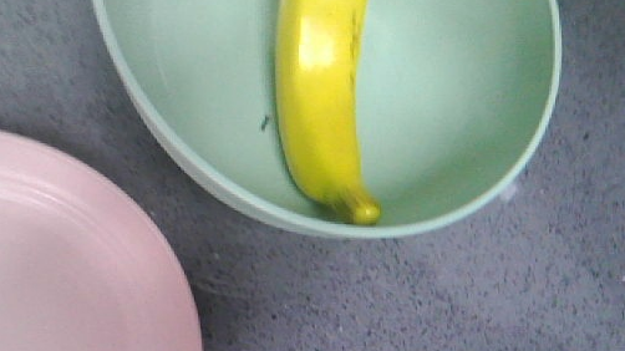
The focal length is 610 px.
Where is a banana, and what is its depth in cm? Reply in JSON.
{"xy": [320, 16], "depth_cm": 27.8}
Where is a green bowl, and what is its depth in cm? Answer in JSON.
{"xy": [458, 72], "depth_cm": 31.0}
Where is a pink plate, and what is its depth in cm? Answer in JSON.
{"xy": [55, 295], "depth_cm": 26.8}
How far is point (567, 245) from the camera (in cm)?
37.4
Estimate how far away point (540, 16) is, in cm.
28.1
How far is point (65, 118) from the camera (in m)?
0.29
